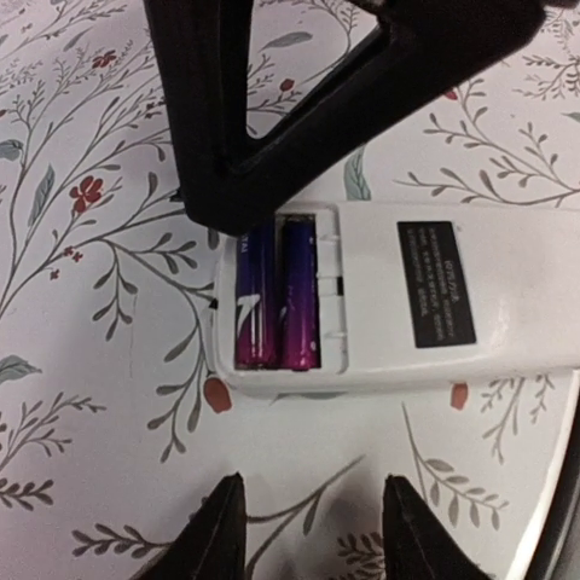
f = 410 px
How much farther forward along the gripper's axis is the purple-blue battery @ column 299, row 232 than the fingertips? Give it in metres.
0.047
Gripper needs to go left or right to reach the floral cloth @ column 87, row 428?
left
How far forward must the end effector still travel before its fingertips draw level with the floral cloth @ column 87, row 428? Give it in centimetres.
1.4
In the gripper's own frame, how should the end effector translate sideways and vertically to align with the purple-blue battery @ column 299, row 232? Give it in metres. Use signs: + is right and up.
(-0.005, 0.051)
